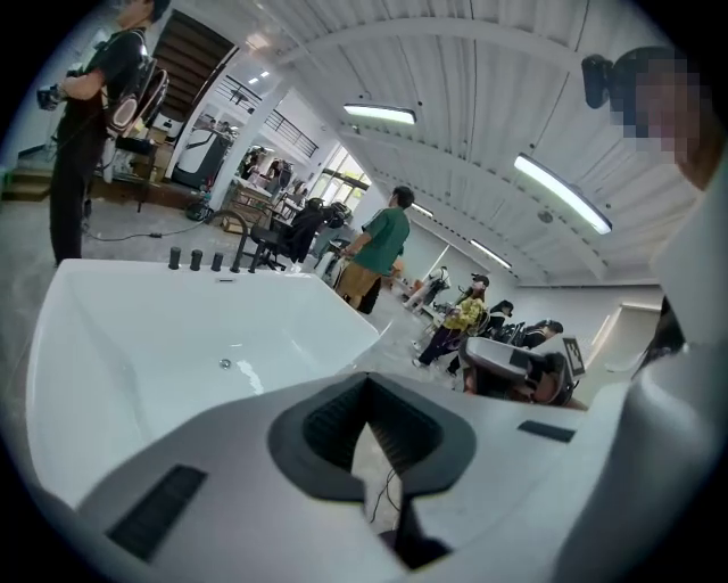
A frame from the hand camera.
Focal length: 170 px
- distance from the surface at <298, 308> to the surface at <311, 346> (centimeters)?
= 30
- What depth does the camera see the surface at <501, 186> at (centimeters)?
= 184
- Where in the image can you see the drain stopper?
= <226, 362>
